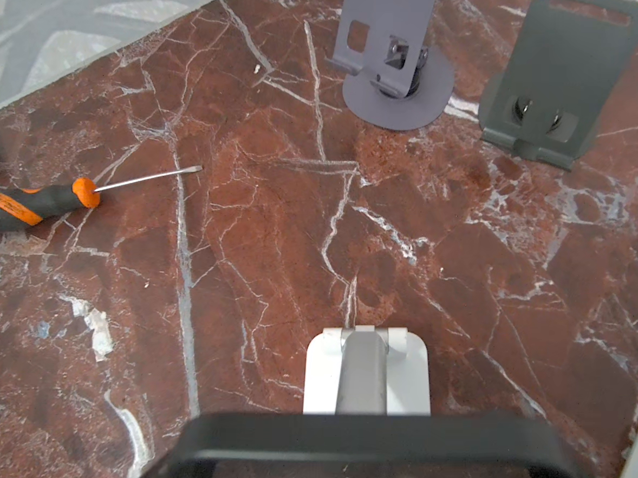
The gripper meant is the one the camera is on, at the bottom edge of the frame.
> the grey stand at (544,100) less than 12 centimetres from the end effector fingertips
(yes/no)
No.
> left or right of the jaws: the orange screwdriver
Left.
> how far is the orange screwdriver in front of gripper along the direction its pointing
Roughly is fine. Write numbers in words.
Sixteen centimetres.
